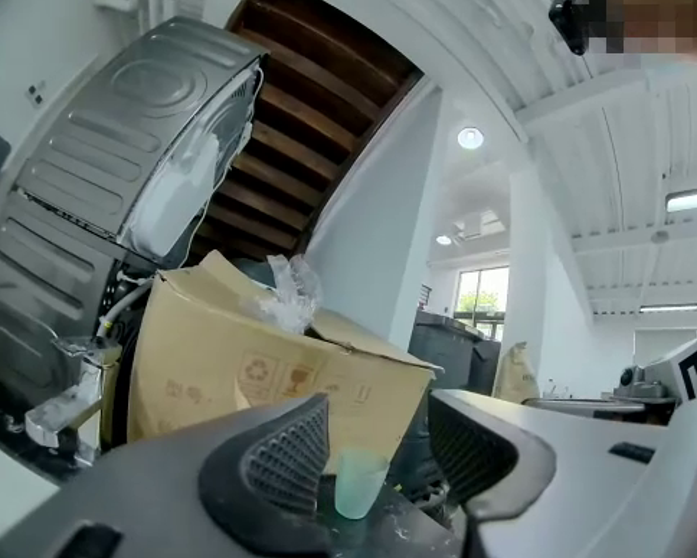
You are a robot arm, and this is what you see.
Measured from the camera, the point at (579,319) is 3.53 m away.
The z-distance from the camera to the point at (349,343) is 0.36 m.
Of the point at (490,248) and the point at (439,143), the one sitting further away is the point at (490,248).
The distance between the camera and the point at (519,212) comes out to 1.26 m.
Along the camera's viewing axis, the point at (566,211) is 1.70 m out.
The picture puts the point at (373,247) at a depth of 1.02 m.
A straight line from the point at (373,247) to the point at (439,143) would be 0.63 m long.
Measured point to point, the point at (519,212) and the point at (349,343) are 1.63 m apart.
